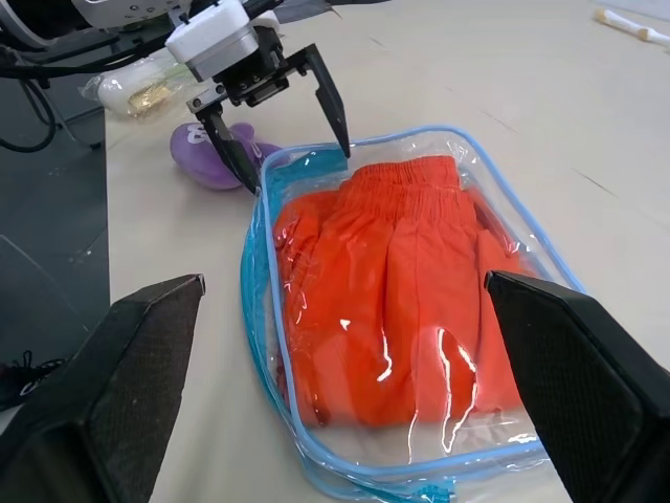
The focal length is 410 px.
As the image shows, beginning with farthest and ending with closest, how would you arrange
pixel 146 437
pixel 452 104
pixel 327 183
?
1. pixel 452 104
2. pixel 327 183
3. pixel 146 437

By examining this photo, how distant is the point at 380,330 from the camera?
0.218 metres

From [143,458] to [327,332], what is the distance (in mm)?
156

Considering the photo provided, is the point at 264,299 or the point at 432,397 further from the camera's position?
the point at 264,299

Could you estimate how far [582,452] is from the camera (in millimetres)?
66

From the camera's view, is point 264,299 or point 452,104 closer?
point 264,299

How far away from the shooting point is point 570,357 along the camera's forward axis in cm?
6.8

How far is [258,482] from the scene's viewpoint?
19.6 centimetres

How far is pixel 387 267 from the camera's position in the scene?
9.27 inches

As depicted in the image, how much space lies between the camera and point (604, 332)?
65mm

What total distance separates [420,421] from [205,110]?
0.237m

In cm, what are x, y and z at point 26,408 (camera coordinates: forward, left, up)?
(5.4, 4.0, -2.1)

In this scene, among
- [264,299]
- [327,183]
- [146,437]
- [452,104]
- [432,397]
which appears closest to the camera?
[146,437]

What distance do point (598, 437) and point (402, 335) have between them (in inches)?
5.78

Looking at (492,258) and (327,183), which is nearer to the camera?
(492,258)

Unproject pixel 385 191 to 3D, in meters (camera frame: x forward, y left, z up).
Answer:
(0.283, -0.039, 0.040)

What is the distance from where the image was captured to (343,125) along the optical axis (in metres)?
0.300

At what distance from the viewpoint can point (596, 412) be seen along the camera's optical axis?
0.206ft

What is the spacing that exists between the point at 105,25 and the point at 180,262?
0.598 ft

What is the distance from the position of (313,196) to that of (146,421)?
24.7cm

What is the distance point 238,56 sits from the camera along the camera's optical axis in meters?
0.235

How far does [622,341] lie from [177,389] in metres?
0.081

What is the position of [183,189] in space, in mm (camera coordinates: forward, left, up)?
(376, 132, 55)
